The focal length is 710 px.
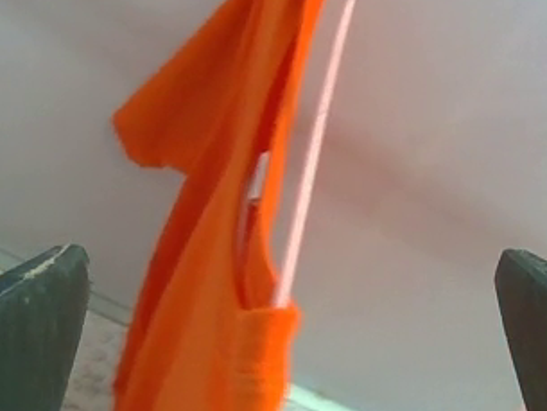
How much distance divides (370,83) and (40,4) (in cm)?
26.0

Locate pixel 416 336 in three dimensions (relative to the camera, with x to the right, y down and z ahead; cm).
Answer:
(13.9, 12.6, 68.2)

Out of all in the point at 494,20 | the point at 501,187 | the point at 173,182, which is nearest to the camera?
the point at 494,20

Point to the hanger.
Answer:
(312,137)

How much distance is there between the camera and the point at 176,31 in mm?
528

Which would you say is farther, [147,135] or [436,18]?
[147,135]

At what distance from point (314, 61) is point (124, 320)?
0.35 m

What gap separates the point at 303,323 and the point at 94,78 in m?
0.31

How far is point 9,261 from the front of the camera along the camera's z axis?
28.25 inches

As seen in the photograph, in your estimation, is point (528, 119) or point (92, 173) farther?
point (92, 173)

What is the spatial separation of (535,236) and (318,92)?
0.714 ft

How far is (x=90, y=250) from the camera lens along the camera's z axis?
0.70 m

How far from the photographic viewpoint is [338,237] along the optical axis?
62.4 centimetres

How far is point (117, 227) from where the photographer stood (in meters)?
0.68

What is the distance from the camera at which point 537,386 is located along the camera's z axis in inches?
4.95

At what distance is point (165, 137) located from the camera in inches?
22.72

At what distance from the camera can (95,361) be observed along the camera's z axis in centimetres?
67.5

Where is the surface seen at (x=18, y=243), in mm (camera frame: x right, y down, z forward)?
(-258, 38, 724)
